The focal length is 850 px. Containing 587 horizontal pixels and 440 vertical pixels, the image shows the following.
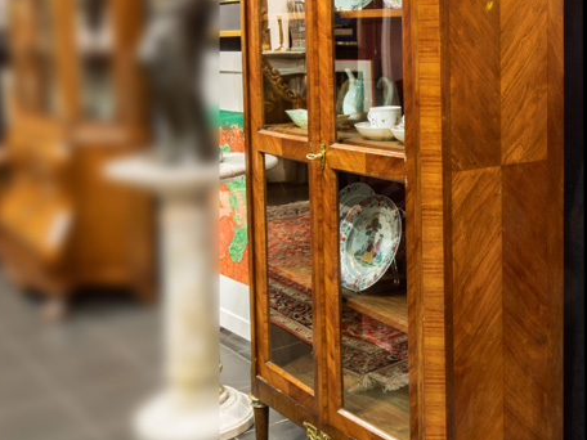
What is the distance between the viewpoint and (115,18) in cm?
35

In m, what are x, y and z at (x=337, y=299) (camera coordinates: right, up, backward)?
(0.12, -0.20, -2.18)

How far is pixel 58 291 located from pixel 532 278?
1705 mm

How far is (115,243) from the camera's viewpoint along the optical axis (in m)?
0.37

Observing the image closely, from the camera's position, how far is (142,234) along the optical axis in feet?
1.22

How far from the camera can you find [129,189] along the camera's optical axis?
14.0 inches

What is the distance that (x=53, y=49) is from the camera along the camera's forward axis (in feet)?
1.11

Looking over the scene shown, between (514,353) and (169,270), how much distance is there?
5.51 feet

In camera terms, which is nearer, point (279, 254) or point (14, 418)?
point (14, 418)

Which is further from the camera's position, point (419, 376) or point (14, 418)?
point (419, 376)

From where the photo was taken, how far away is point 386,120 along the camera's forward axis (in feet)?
6.55

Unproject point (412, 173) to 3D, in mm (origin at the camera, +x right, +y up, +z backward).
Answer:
(261, 103, -1847)

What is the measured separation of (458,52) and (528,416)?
876mm

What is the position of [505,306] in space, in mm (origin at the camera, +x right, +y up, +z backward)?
(481, -198, -1906)

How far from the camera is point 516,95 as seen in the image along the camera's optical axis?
185 centimetres

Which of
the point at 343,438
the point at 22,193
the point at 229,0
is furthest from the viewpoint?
the point at 229,0

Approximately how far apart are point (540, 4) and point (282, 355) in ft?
4.01

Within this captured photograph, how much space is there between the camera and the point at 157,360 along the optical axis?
393mm

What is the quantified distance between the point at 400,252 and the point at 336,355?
35cm

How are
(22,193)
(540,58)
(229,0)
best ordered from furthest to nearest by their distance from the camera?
1. (229,0)
2. (540,58)
3. (22,193)

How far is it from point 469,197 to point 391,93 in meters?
0.32

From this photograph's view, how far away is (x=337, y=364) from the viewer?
2.21 meters
